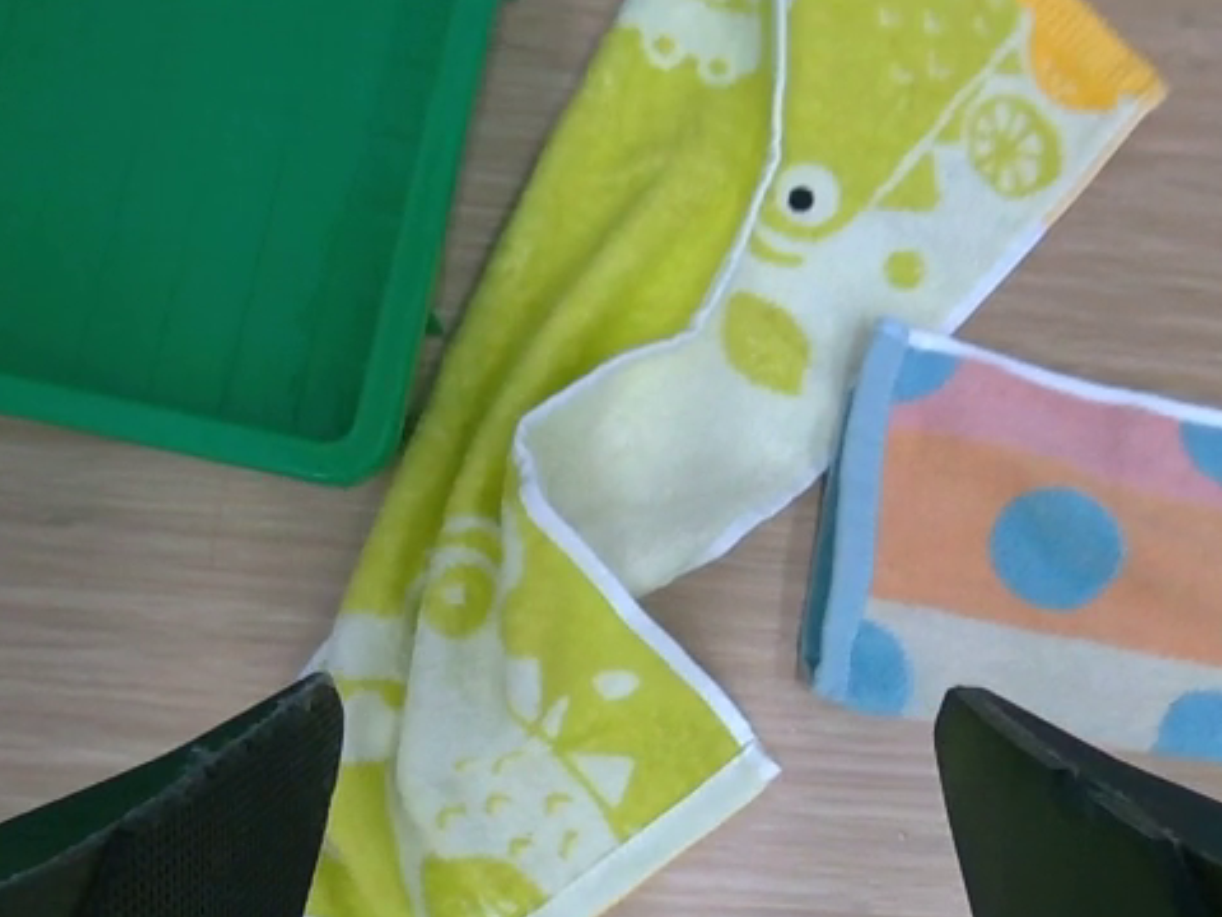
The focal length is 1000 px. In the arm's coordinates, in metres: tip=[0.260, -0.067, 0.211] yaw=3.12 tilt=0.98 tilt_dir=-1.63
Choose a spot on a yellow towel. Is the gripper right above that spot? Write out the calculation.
Yellow towel: at (798, 156)
Where the gripper would land: (621, 694)
Offset right in the picture ≈ 0.062 m
Offset up in the picture ≈ 0.191 m
Picture right, in the arm's axes = (cos(yaw), sin(yaw)) = (cos(3.12), sin(3.12)) = (-1.000, 0.022)
Picture up, in the arm's axes = (-sin(yaw), cos(yaw)) = (-0.022, -1.000)
Move = offset right · picture right + offset up · picture up = 0.062 · (-1.000, 0.022) + 0.191 · (-0.022, -1.000) = (-0.066, -0.190) m
Goal = tip + move = (0.260, -0.067) + (-0.066, -0.190) = (0.194, -0.257) m
Distance to move = √((-0.066)² + (-0.190)²) = 0.201 m
Lined up (within 0.02 m)? 0.201 ≥ 0.02, so no
